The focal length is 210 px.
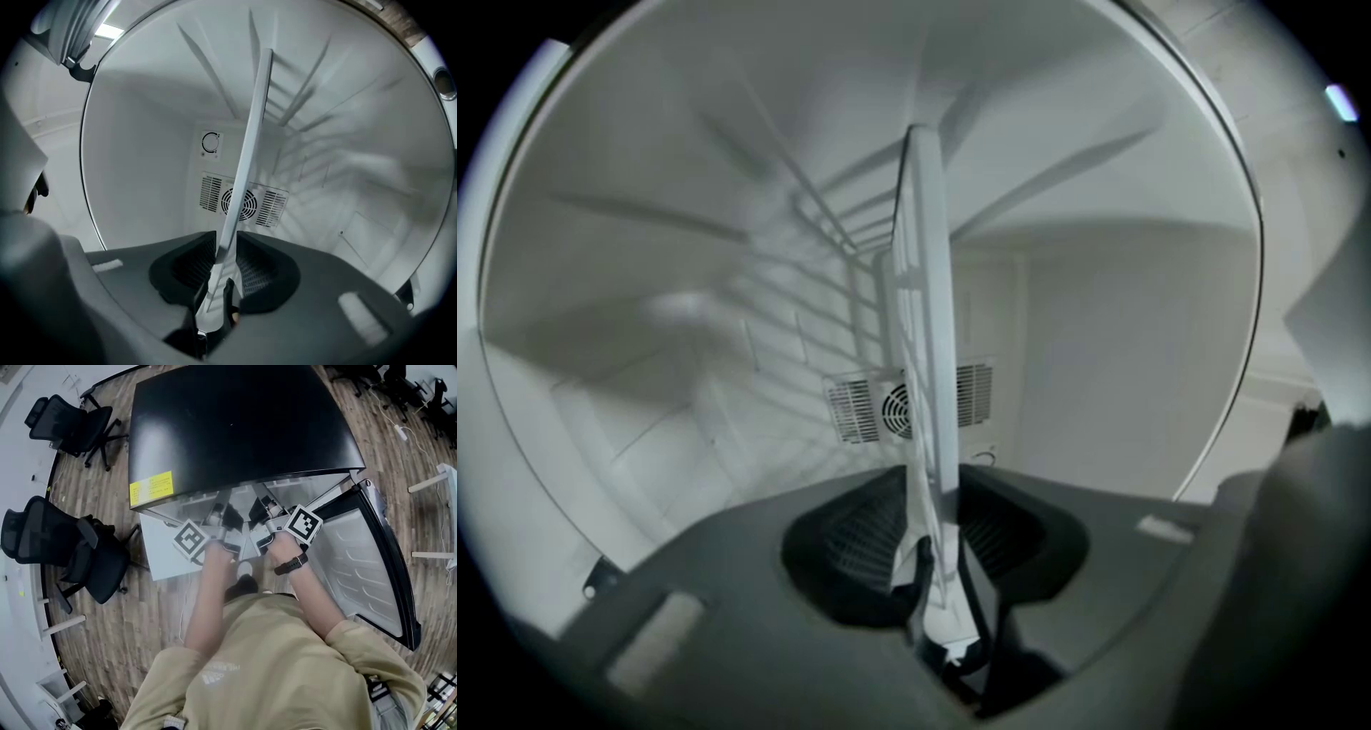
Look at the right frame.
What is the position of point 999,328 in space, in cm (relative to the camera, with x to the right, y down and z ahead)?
(8.9, -3.8, 23.6)

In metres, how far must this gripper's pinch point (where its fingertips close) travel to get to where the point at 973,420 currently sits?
0.177

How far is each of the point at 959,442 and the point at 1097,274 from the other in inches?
9.81

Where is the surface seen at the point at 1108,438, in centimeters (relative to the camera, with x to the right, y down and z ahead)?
(15.1, 6.2, 13.7)

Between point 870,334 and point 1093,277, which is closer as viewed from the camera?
point 1093,277

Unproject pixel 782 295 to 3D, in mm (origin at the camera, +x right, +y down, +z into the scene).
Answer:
(-135, -66, 186)

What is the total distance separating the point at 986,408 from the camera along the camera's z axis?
272 millimetres

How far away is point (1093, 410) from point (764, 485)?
41.6cm

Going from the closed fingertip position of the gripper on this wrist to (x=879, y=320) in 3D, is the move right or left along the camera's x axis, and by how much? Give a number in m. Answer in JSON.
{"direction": "left", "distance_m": 0.048}

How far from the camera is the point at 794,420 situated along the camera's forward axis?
0.762 ft

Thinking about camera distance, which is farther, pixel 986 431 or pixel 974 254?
pixel 986 431

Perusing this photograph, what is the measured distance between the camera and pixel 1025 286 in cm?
22.0

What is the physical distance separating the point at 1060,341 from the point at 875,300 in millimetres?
183

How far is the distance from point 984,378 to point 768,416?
0.873 feet

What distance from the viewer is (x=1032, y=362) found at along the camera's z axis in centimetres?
23.7

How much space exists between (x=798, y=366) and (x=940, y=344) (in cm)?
20.1

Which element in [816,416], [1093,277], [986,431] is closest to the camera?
[1093,277]

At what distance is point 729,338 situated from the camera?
18.7 centimetres

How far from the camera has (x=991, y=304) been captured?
0.225m

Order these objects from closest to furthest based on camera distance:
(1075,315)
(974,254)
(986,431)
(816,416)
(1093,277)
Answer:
(1093,277) < (1075,315) < (974,254) < (816,416) < (986,431)

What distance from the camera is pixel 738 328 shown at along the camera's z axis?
18.6 cm

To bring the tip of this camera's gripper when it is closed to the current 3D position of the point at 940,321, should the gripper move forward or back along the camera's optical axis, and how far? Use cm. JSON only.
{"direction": "back", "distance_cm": 4.7}

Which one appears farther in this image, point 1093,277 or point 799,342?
point 799,342

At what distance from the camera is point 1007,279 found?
0.713ft

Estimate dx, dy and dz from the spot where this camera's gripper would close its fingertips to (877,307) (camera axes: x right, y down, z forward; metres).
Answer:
(-0.051, -0.108, 0.096)

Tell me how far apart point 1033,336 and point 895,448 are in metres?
0.218

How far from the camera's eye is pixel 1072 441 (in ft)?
0.578
